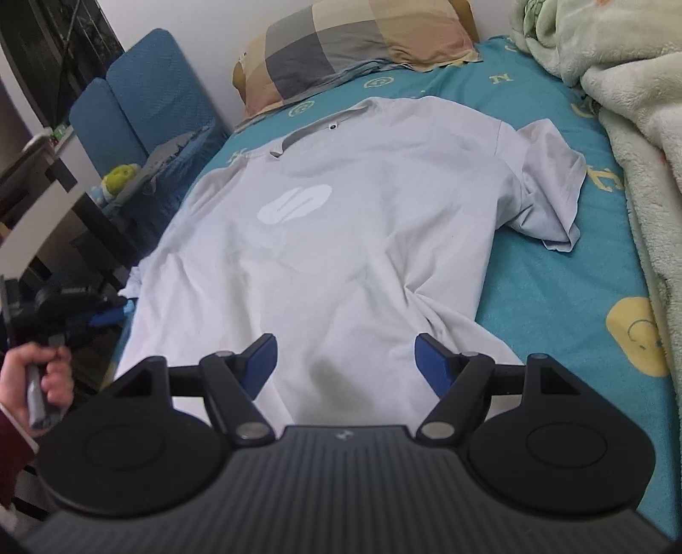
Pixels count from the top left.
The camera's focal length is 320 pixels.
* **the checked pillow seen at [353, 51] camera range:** 71.4 centimeters
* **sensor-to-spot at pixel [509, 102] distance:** 40.6 centimeters
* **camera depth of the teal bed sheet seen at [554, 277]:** 20.9 centimeters
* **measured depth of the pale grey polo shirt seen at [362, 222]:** 27.3 centimeters
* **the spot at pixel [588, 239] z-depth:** 21.5 centimeters
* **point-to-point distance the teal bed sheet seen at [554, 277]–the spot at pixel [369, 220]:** 16.2 centimeters
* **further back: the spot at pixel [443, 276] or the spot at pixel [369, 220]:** The spot at pixel [369, 220]
